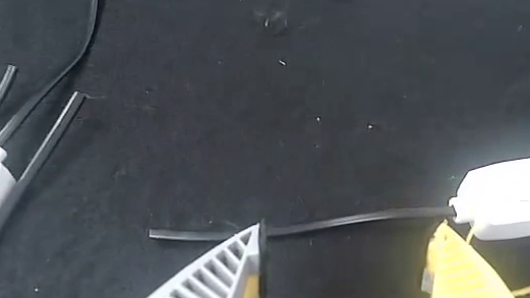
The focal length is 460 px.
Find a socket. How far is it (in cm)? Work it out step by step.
Pixel: (525, 196)
Endpoints: (515, 159), (527, 236)
Apparent size = sqrt((527 - 515)^2 + (236 - 159)^2) = 78 px
Actual size: about 3.5 cm
Depth = focal length * actual size / apparent size = 460 * 3.5 / 78 = 20.6 cm
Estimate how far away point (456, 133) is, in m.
0.240
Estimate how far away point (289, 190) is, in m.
0.217
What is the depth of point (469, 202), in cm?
20.0
